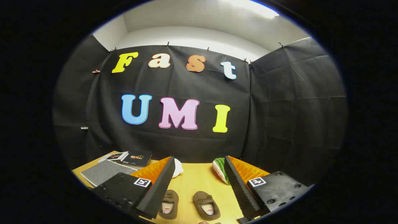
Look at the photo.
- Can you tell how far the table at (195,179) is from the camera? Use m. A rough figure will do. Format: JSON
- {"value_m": 0.54}
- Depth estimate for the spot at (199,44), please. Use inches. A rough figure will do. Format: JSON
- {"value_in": 39}
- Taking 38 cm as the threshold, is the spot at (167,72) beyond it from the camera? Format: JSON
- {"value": true}
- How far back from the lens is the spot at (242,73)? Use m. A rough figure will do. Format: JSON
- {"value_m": 1.09}
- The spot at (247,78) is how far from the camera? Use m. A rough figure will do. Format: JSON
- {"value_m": 1.10}
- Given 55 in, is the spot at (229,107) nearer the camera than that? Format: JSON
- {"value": true}
